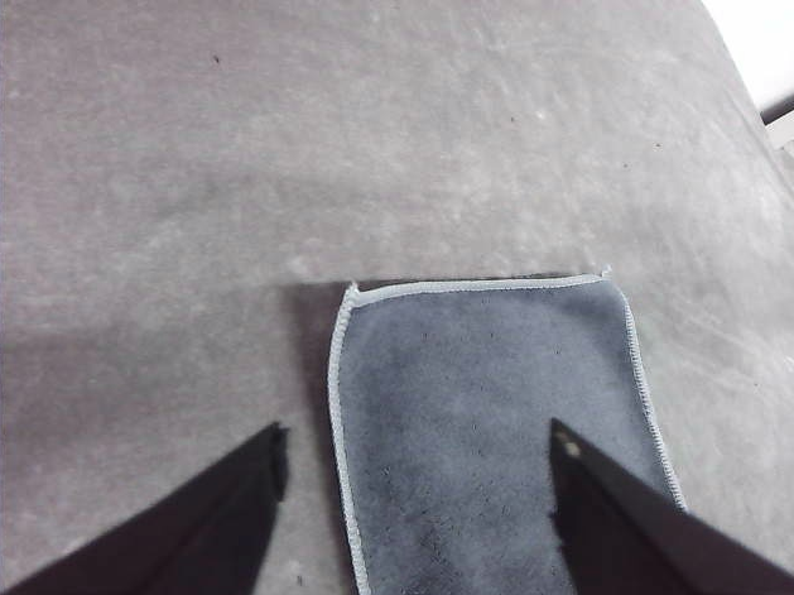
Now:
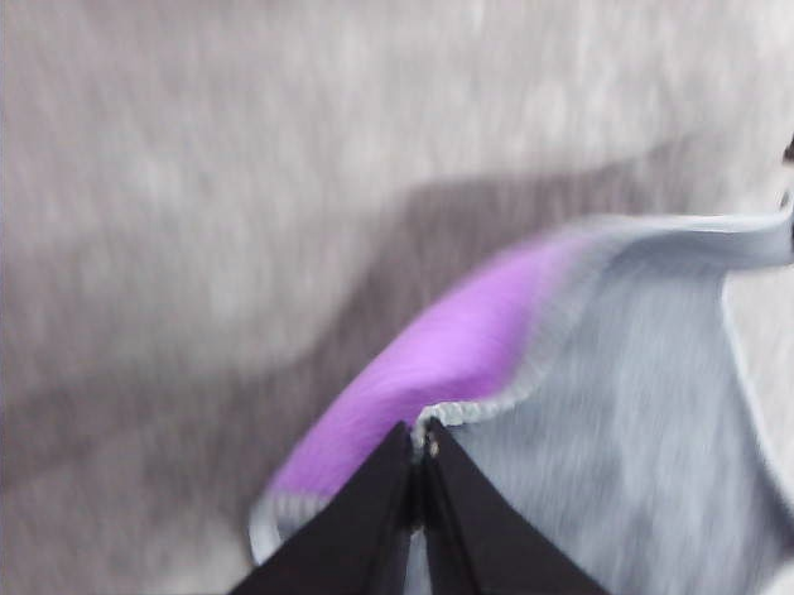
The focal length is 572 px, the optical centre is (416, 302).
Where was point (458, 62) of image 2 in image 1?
[446, 242]
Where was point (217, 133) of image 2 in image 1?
[326, 257]
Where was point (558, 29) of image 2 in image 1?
[507, 233]
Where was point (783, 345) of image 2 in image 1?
[705, 460]
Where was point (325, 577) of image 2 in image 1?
on the gripper
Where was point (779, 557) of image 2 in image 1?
out of view
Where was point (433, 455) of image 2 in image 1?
on the gripper
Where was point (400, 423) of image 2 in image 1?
on the gripper
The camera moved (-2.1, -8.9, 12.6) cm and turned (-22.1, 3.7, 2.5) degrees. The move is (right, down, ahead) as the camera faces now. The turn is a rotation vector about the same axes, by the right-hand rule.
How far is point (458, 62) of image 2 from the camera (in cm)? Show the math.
Match in image 1: (446, 242)
Lens distortion: small
Corrected for the turn = (446, 242) rotated by (22.1, -3.7, -2.5) degrees = (402, -4)
Shift in y = -4 - 62 = -66 px
Pixels from centre = -4 - 302 = -306 px
Depth = (focal length · move down - pixels from centre · move ahead) / shift = (572 · (-8.9) - (-306) · 12.6) / (-66) = (-5090.8 - (-3855.6)) / (-66) = -1235.2 / (-66) = 18.7 cm
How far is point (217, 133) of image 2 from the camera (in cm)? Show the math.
Match in image 1: (326, 257)
Lens distortion: small
Corrected for the turn = (326, 257) rotated by (22.1, -3.7, -2.5) degrees = (267, 19)
Shift in y = 19 - 133 = -114 px
Pixels from centre = 19 - 302 = -283 px
Depth = (focal length · move down - pixels from centre · move ahead) / shift = (572 · (-8.9) - (-283) · 12.6) / (-114) = (-5090.8 - (-3565.8)) / (-114) = -1525 / (-114) = 13.4 cm
